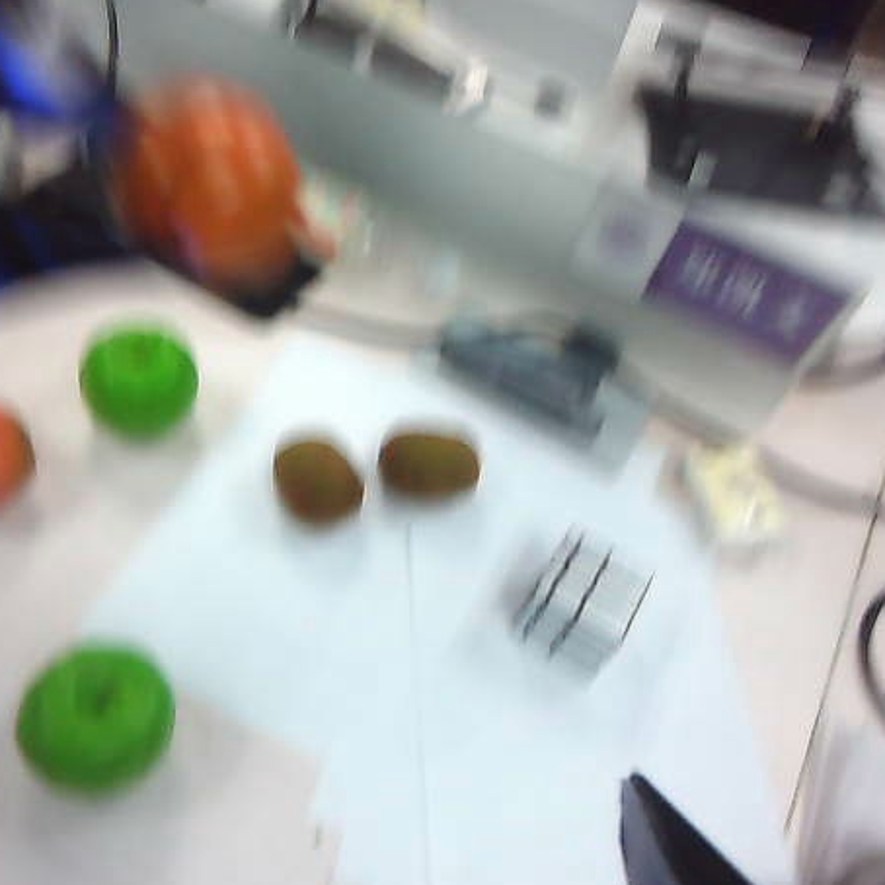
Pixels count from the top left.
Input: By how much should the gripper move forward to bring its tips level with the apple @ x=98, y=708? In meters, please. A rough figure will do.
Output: 0.25 meters.
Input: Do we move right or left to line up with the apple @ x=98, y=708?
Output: Left.
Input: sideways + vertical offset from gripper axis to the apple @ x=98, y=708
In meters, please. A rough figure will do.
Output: Left 0.13 meters and down 0.27 meters.
